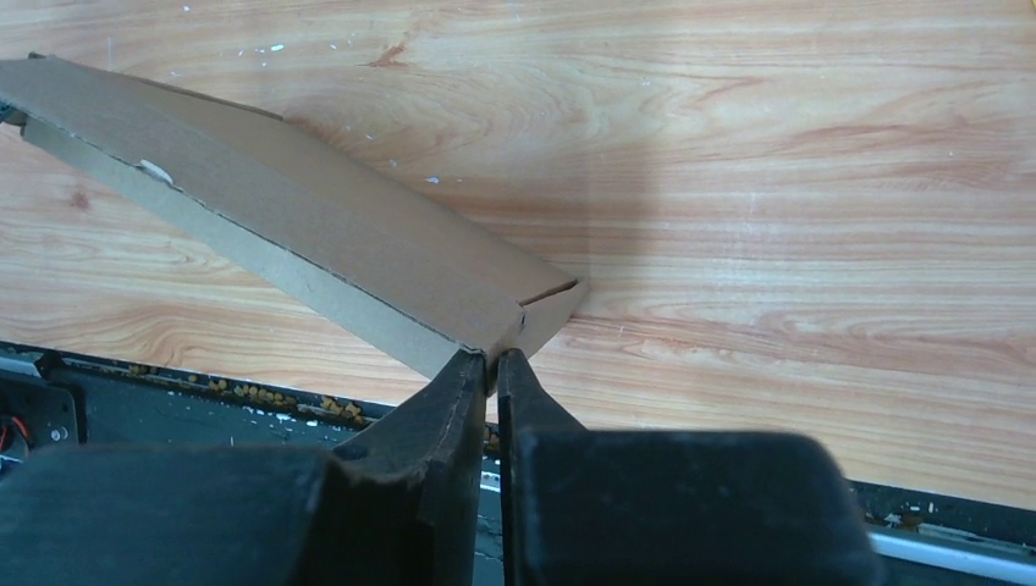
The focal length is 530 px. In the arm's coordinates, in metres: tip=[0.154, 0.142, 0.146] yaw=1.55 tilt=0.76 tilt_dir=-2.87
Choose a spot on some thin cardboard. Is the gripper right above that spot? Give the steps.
Thin cardboard: pixel (375, 255)
Going straight down, the gripper lands at: (569, 288)
Offset right in the image ≈ -0.042 m
Offset up in the image ≈ 0.026 m
Image right, in the arm's axes = (cos(yaw), sin(yaw)) = (cos(1.55), sin(1.55)) = (0.021, 1.000)
Image up, in the arm's axes = (-sin(yaw), cos(yaw)) = (-1.000, 0.021)
Move = offset right × image right + offset up × image up = -0.042 × (0.021, 1.000) + 0.026 × (-1.000, 0.021) = (-0.027, -0.041) m
New position = tip + move = (0.154, 0.142) + (-0.027, -0.041) = (0.127, 0.101) m
Length of the move = √((-0.027)² + (-0.041)²) = 0.049 m
Lined up (within 0.02 m)? 0.049 ≥ 0.02, so no
